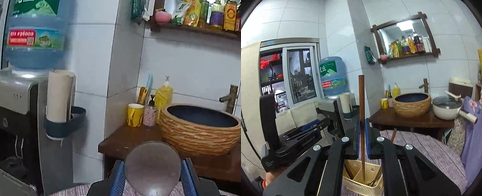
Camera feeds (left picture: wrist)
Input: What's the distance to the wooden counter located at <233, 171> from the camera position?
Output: 60.4 cm
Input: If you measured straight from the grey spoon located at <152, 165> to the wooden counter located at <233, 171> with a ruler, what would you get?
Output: 67.6 cm
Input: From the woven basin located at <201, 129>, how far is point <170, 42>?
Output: 59.3 cm
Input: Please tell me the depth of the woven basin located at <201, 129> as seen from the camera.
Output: 65.8 cm
